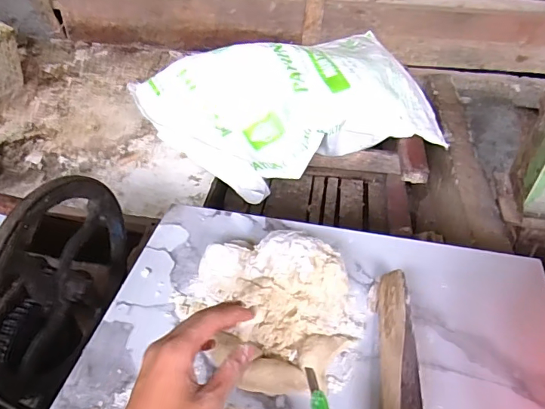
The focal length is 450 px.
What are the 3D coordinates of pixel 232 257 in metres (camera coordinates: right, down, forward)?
(-0.046, 0.061, 0.515)

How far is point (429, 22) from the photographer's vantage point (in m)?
1.44

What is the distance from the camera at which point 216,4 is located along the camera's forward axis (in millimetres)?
1442

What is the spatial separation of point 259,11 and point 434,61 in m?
0.61

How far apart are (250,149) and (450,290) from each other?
0.57 m

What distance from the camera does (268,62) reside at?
40.19 inches

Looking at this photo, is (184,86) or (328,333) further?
(184,86)

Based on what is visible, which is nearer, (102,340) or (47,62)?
(102,340)

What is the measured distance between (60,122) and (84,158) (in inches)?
7.23

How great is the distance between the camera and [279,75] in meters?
1.00

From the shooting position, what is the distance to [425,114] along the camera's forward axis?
109.5cm

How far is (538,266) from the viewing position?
560 mm

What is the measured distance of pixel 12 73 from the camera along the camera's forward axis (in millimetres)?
1249

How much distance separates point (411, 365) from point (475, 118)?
4.377 ft

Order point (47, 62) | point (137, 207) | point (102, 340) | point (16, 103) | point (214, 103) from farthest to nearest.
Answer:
1. point (47, 62)
2. point (16, 103)
3. point (214, 103)
4. point (137, 207)
5. point (102, 340)

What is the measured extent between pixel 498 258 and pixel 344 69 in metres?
0.59

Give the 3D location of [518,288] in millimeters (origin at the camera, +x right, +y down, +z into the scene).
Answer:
(295, 101, 537)

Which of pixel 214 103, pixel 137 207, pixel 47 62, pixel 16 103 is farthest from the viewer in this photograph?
pixel 47 62

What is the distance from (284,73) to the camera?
39.42 inches

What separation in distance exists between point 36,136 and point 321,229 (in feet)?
2.79

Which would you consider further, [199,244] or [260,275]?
[199,244]

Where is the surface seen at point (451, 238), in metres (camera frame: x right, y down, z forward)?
(0.410, 0.079, 1.029)

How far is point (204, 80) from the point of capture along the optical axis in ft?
3.41
